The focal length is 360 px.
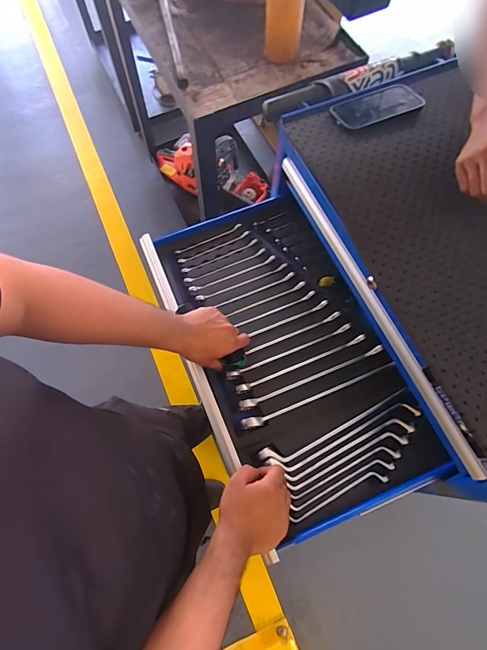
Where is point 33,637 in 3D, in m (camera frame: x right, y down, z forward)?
(-0.109, 0.162, 0.174)

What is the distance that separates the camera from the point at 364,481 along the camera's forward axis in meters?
0.582

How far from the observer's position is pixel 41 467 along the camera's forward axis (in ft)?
0.741

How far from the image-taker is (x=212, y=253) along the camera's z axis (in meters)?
0.727

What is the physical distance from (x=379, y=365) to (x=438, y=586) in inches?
51.33

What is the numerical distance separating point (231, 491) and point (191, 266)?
424mm

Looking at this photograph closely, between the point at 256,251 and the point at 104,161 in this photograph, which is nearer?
the point at 256,251

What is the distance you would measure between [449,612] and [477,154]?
1576mm

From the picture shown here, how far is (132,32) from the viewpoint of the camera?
2.108 m

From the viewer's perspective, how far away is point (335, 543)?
1578mm

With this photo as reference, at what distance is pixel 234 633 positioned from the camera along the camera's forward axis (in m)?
1.158

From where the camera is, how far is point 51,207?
1.833 m

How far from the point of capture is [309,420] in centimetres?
60.8

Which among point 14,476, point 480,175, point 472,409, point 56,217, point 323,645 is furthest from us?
point 56,217

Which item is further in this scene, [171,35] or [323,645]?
[323,645]

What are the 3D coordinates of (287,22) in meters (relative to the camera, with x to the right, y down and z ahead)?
(0.098, -0.707, 0.864)

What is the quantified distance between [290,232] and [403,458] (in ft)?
1.538

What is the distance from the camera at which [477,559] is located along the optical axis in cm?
140.0

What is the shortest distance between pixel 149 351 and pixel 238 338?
0.935 metres

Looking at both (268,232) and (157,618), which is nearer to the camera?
(157,618)

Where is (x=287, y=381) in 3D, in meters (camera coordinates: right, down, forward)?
(0.074, 0.100, 0.632)

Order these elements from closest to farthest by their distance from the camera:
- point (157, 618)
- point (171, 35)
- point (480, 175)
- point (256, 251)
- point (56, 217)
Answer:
point (157, 618), point (480, 175), point (256, 251), point (171, 35), point (56, 217)

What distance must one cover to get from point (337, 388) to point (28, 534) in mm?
518
